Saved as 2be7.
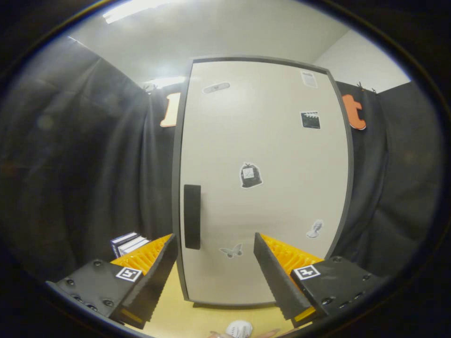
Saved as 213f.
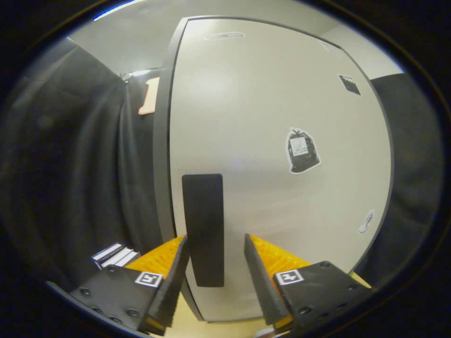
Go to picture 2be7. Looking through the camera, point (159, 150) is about 35.8 inches away.
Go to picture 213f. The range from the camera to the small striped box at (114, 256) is 12.4 inches.
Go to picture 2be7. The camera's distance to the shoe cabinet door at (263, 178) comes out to 10.8 inches.
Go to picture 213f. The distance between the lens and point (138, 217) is 27.4 inches.
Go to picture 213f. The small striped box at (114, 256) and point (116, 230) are 15.3 inches apart.
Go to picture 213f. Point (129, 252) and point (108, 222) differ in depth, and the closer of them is point (129, 252).
